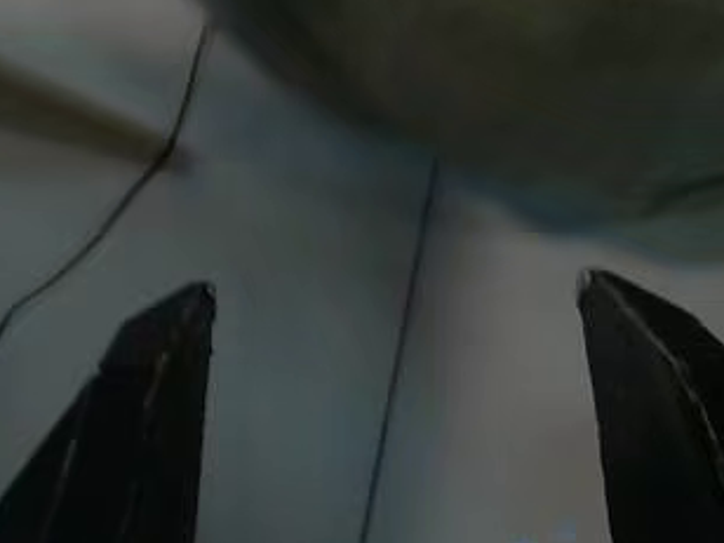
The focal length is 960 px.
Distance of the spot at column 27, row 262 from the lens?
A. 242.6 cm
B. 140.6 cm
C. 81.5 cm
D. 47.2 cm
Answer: C.
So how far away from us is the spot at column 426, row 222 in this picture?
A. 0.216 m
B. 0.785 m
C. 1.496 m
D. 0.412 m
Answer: B.
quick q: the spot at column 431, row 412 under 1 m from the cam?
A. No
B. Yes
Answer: B.
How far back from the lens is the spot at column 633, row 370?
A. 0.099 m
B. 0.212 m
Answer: A.
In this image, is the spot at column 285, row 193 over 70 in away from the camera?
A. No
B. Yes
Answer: A.
